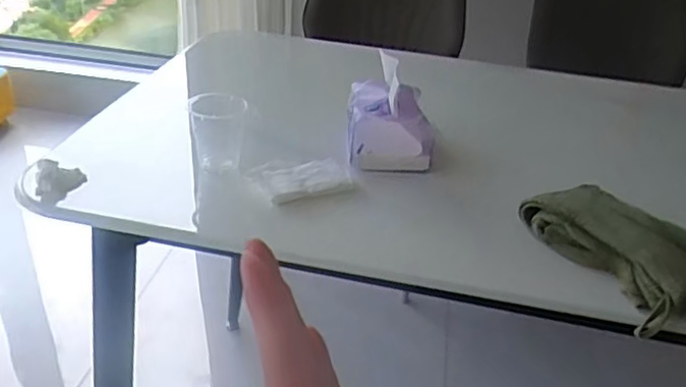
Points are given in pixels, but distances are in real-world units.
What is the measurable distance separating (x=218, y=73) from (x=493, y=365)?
4.106 ft

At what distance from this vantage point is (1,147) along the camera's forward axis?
8.050 feet

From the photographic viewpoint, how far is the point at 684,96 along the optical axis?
97.2 centimetres

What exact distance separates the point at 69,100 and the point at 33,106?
0.140 metres

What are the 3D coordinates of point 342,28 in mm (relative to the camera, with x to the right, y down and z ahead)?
(-1, -466, 1777)

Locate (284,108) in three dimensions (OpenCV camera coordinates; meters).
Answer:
(-0.193, -0.280, 2.073)

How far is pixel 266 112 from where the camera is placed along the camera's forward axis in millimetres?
2070

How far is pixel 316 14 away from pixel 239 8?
0.427m

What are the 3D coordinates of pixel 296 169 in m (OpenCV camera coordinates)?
(-0.055, -0.028, 0.749)

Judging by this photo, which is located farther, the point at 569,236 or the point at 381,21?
the point at 381,21

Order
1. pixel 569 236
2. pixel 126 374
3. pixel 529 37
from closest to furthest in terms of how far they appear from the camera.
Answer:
1. pixel 569 236
2. pixel 126 374
3. pixel 529 37

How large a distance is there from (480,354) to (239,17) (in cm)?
131.1

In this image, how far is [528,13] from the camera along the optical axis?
70.10 inches

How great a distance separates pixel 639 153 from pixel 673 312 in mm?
628

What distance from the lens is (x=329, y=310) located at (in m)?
1.812

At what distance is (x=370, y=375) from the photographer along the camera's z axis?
178.7cm

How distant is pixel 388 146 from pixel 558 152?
72.5 centimetres

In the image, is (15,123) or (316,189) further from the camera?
(15,123)

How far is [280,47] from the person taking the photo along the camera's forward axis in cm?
203.4

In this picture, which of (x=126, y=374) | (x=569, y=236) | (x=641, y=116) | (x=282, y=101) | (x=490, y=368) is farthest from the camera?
(x=282, y=101)

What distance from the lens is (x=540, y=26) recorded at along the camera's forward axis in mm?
1797

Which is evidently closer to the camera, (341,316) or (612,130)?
(612,130)

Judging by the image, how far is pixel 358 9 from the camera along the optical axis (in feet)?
5.717
